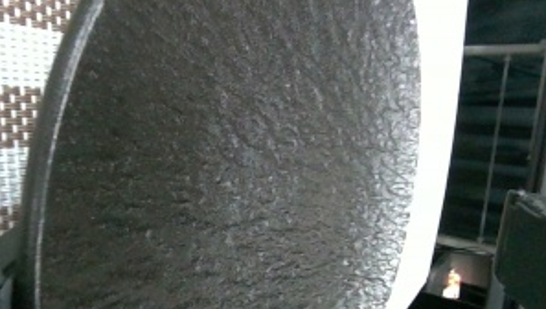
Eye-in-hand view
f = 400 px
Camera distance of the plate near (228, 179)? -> 112 mm
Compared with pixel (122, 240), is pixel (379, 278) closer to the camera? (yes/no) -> No
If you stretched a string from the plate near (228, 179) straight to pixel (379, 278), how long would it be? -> 131 mm
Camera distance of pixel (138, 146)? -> 77 mm
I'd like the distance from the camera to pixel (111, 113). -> 67 mm
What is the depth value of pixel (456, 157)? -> 1719 mm
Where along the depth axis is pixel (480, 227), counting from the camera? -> 1654 mm
